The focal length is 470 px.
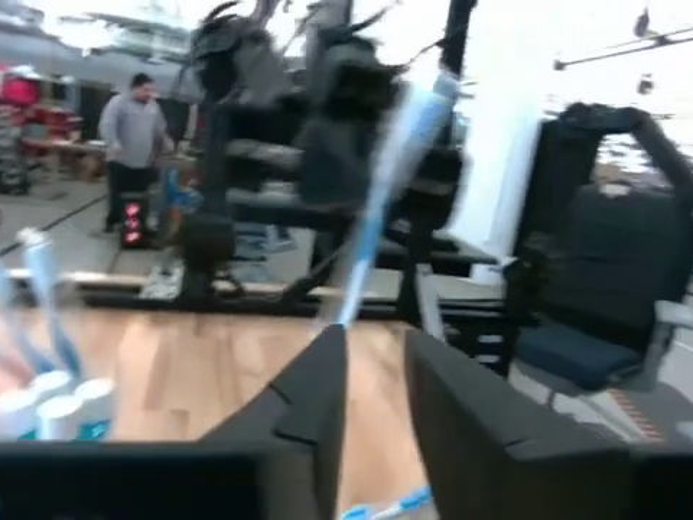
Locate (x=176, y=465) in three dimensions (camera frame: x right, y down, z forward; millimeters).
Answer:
(-13, 15, 34)

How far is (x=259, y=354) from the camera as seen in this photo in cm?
52.0

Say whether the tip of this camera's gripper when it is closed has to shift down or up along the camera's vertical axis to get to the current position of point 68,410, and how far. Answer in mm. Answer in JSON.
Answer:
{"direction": "down", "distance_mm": 63}

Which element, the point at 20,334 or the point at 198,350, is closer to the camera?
the point at 20,334

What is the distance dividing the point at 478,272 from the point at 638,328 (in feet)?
2.190

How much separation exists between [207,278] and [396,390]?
316 mm

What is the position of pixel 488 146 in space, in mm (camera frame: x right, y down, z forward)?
(873, -697, 2906)

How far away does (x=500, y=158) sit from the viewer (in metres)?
2.893

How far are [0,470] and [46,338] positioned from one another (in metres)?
0.310

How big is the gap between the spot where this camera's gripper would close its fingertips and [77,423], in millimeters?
227

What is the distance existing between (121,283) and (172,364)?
0.204m

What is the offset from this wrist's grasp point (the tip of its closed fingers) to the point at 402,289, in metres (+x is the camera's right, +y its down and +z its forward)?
(0.076, 0.024, 0.594)

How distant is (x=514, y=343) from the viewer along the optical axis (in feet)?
2.495

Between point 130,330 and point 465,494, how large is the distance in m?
0.530

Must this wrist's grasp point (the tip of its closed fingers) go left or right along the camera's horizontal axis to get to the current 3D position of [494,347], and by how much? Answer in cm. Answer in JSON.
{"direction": "right", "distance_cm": 22.7}

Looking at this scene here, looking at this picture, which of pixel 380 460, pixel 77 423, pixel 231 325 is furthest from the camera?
pixel 231 325

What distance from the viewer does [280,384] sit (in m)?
0.074

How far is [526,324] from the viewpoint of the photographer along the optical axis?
762mm

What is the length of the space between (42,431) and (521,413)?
272 millimetres

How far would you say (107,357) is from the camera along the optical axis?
45.9 cm

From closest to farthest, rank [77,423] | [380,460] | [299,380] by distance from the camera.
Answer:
1. [299,380]
2. [77,423]
3. [380,460]

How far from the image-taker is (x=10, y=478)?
0.034m

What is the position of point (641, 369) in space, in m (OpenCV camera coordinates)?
(0.791, 0.293, 1.264)

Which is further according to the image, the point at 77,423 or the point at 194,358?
the point at 194,358

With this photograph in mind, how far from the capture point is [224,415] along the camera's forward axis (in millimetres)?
406

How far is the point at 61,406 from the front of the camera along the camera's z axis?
25.2 centimetres

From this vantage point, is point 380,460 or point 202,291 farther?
point 202,291
